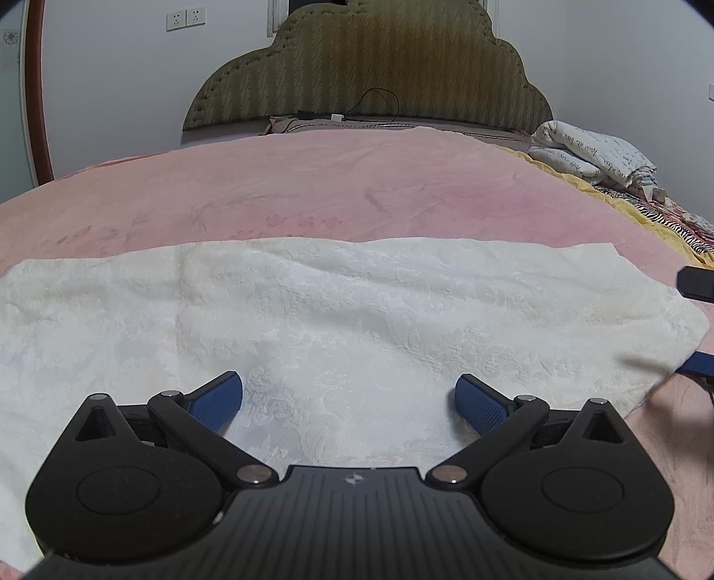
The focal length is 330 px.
camera distance: the spot at pixel [459, 469] less than the spot at pixel [432, 260]? (yes/no)
yes
camera distance: the spot at pixel [326, 449] less than the spot at pixel [157, 283]? (yes/no)
yes
camera distance: the spot at pixel [442, 299] less than the spot at pixel [503, 486]? (yes/no)
no
If I'm looking through this camera, how far away is the spot at pixel [98, 236]?
0.274m
